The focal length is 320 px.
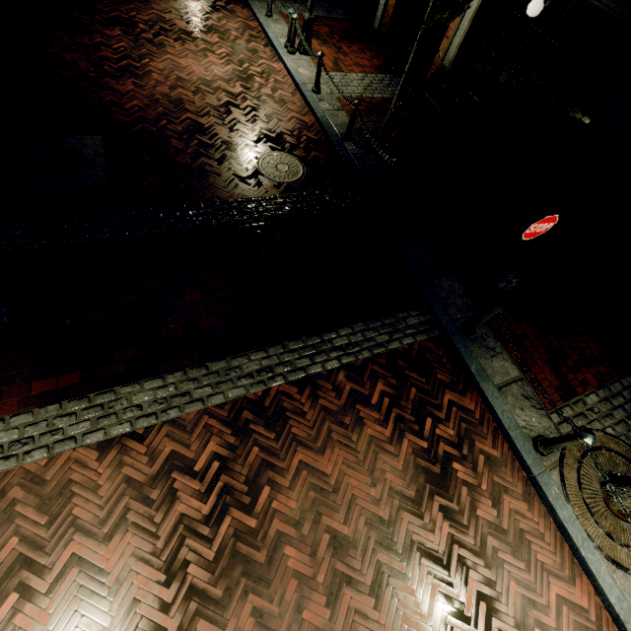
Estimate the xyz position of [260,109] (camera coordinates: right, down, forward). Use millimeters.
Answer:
(-1343, -5045, 7742)

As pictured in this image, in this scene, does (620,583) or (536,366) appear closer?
(620,583)

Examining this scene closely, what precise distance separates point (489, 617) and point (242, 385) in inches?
159

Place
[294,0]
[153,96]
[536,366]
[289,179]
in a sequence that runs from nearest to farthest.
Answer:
[536,366] < [289,179] < [153,96] < [294,0]

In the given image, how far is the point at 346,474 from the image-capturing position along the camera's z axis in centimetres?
411

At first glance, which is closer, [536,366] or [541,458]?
[541,458]

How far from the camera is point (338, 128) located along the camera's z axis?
776 cm

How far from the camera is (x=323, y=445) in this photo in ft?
13.9

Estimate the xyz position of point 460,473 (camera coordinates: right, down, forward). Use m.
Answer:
(2.03, 2.21, 4.41)

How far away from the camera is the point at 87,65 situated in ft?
23.7

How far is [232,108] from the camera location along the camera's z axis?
24.7ft

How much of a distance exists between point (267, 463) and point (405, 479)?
73.1 inches

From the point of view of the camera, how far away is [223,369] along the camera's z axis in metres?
4.45

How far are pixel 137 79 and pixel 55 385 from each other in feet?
24.0

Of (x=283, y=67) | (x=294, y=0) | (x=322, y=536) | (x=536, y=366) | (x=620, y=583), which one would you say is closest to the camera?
(x=322, y=536)

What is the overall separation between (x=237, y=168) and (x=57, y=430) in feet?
17.8

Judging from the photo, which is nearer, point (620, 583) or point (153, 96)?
point (620, 583)

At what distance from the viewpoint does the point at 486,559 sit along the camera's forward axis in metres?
3.96

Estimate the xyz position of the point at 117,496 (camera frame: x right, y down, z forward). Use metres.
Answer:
(-2.22, 2.03, 3.54)

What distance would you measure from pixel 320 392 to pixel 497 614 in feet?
10.7

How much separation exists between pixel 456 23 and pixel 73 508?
43.4 feet

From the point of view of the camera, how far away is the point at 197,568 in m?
3.37

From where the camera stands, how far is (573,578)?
405 centimetres
